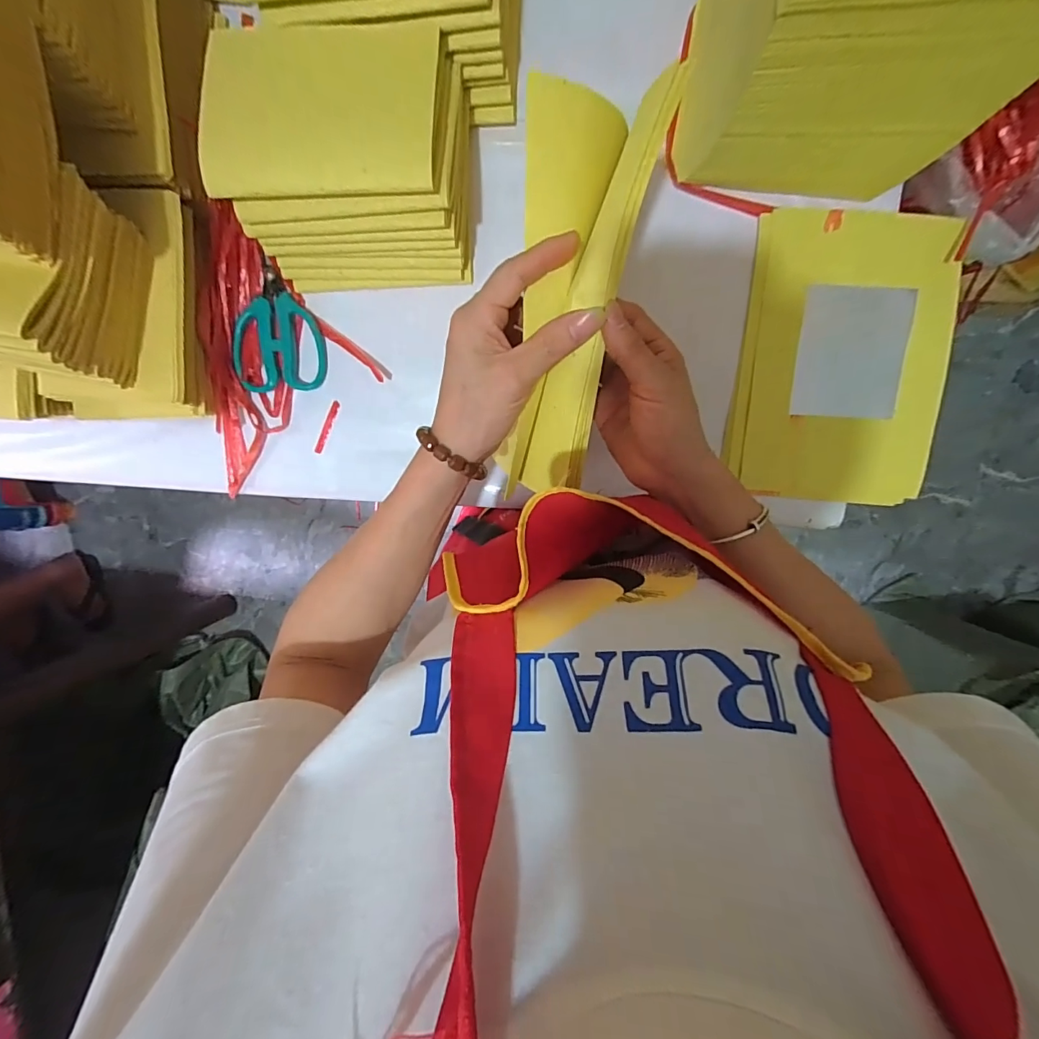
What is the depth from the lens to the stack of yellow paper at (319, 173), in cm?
35.6
